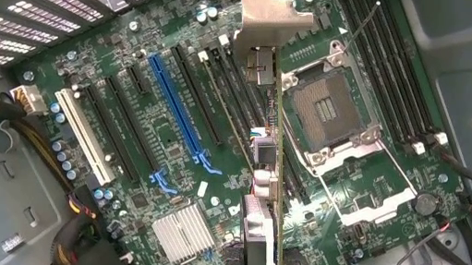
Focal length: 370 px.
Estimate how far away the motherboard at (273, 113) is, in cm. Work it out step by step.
Actual span: about 31.8 cm
Endpoints: (74, 184), (420, 62)
Span in pixels = sqrt((420 - 74)^2 + (184 - 62)^2) = 367 px
Depth = focal length * actual span / span in pixels = 370 * 31.8 / 367 = 32.1 cm
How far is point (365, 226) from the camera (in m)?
0.329
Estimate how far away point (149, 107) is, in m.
0.313
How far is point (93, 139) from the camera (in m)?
0.310
